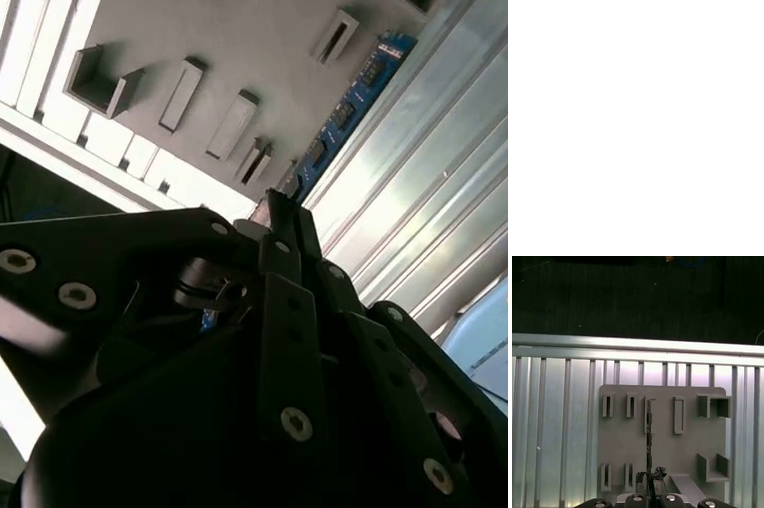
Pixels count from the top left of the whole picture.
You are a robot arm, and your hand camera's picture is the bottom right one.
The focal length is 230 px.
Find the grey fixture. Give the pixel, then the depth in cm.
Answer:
[686, 452], 35.9 cm

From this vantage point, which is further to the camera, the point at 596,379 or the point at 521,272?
the point at 521,272

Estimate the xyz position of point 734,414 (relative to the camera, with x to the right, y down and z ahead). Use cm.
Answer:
(16.1, 5.5, 37.5)

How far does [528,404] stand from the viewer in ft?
1.16

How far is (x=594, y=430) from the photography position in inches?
14.03

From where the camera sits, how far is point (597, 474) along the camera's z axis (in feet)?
1.15

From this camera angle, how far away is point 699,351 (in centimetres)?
37.7

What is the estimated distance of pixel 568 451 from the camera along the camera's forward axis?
0.35 metres

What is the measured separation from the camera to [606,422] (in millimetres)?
353

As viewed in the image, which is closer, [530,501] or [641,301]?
[530,501]

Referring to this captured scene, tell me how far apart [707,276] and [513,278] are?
39.48 inches

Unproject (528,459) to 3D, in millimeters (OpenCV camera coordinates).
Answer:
(-175, 123, 348)

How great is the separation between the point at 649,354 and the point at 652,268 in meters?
1.00

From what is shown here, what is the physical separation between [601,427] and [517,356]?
17.7 centimetres

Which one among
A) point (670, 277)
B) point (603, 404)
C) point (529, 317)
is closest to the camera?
point (603, 404)

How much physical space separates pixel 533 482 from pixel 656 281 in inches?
44.04

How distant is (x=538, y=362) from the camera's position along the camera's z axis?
0.36m

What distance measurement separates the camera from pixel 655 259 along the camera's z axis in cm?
120.1
